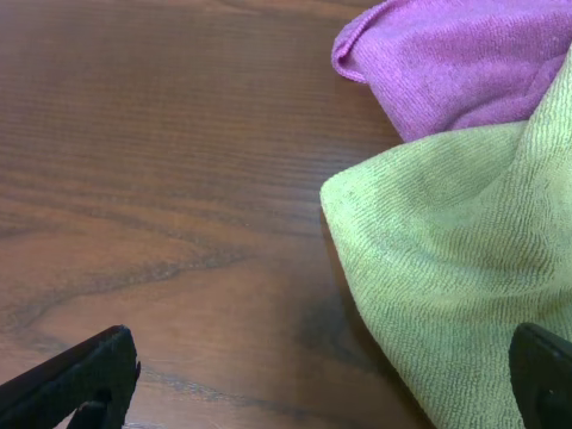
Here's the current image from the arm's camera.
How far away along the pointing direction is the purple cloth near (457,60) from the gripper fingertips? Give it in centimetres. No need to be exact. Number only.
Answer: 16
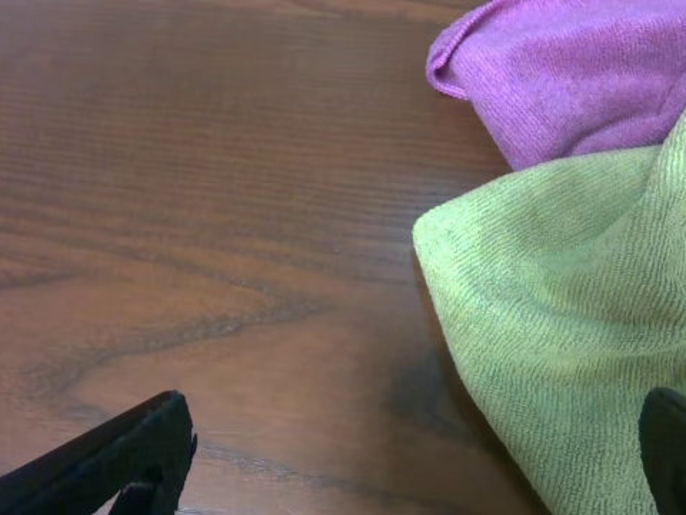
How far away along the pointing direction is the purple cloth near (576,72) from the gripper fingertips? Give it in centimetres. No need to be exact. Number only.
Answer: 16
